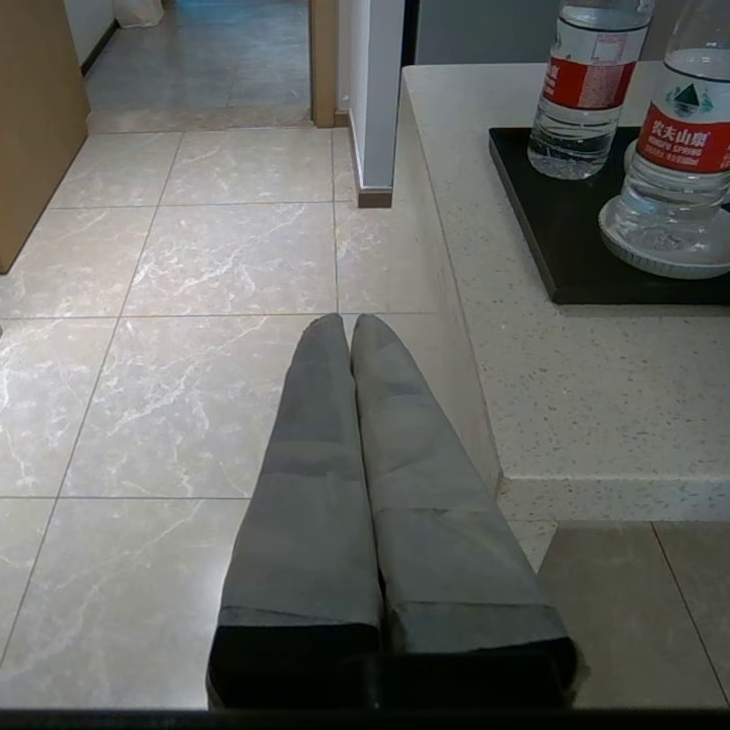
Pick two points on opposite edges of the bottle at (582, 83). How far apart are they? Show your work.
Real size ~ 6.1 cm
Endpoints: (547, 74), (624, 94)
Size in the image = sqrt((624 - 547)**2 + (94 - 74)**2) = 80 px
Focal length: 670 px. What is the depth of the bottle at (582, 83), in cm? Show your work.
Distance = focal length * real size / size in the image = 670 * 6.1 / 80 = 51.1 cm
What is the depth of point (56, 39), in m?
2.536
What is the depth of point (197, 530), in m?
1.346
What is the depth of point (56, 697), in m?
1.091
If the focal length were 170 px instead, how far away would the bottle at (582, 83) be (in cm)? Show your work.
Distance = focal length * real size / size in the image = 170 * 6.1 / 80 = 13.0 cm
